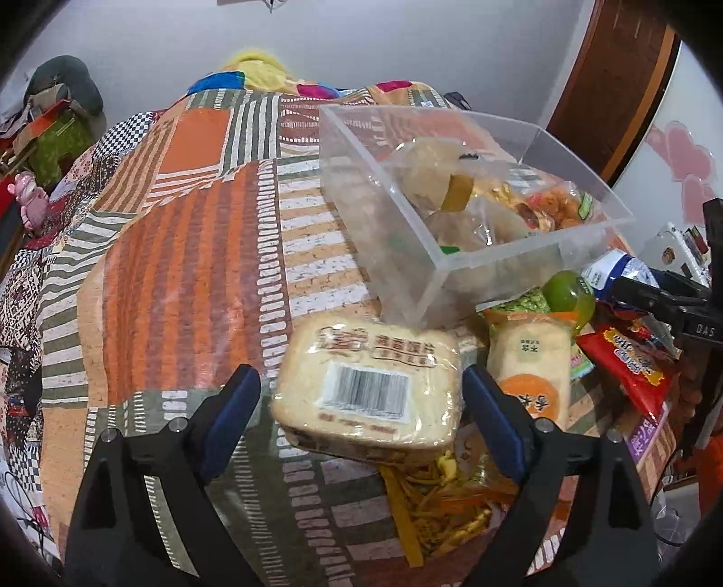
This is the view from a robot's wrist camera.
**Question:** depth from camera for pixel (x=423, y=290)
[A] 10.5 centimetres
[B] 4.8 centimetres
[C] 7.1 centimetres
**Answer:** A

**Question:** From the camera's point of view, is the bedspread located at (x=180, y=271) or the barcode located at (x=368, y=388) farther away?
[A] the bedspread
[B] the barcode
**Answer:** A

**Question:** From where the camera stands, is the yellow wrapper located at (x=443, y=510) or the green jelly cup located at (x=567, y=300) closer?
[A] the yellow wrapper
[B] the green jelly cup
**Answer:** A

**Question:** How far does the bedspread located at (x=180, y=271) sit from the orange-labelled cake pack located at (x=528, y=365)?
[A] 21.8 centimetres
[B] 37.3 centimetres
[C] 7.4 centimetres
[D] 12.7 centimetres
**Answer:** A

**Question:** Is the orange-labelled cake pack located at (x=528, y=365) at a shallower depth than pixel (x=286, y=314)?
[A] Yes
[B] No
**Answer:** A

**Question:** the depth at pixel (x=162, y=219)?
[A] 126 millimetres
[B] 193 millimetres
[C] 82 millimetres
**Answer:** B

